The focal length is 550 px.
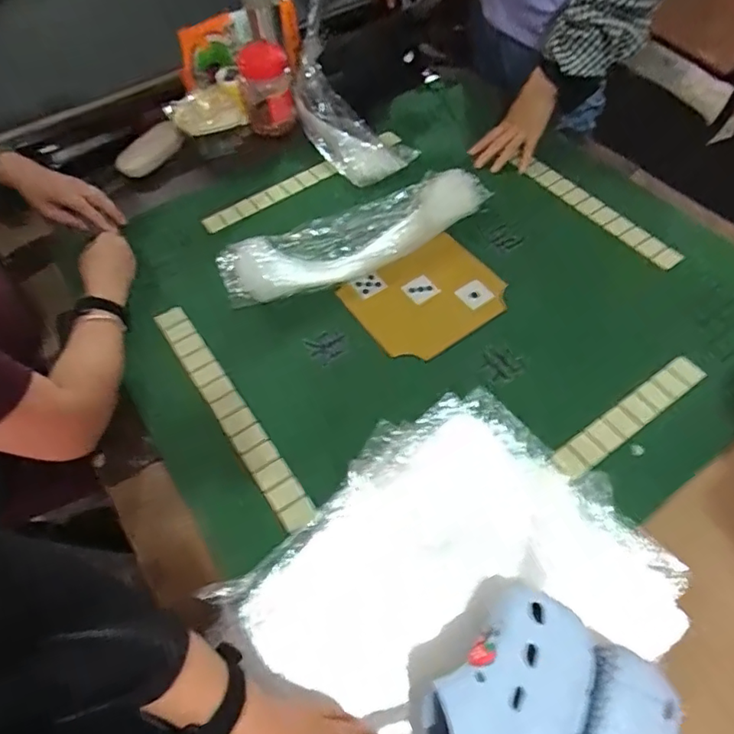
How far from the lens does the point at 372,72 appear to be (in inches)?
43.42

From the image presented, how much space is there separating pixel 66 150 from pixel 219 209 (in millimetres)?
305

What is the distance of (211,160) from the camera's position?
98.2cm

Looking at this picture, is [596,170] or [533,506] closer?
[533,506]

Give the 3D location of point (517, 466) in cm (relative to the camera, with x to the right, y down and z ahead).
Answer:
(17.1, 11.4, 62.4)

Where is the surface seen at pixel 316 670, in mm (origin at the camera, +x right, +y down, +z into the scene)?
(-50, 304, 551)

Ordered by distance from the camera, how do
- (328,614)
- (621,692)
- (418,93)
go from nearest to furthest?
1. (621,692)
2. (328,614)
3. (418,93)

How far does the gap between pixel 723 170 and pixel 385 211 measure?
1.04 meters

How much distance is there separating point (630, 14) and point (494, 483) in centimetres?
68.5

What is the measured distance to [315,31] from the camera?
1.04 meters

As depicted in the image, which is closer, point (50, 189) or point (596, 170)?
point (50, 189)

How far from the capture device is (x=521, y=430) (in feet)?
2.10

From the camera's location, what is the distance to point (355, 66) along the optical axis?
1.08 m

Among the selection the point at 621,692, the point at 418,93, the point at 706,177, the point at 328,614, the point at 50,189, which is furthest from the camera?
the point at 706,177

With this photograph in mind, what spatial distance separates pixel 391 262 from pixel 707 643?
0.60 meters

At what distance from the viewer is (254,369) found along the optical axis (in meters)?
0.85

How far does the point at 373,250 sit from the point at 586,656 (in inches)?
23.06

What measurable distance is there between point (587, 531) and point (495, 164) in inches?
24.94

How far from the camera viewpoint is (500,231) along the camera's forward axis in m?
0.85

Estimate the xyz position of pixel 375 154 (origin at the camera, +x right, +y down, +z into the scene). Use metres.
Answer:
(0.014, -0.370, 0.953)

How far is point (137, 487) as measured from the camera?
67.2cm

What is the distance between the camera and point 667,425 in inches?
26.36

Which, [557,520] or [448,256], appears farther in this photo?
[448,256]
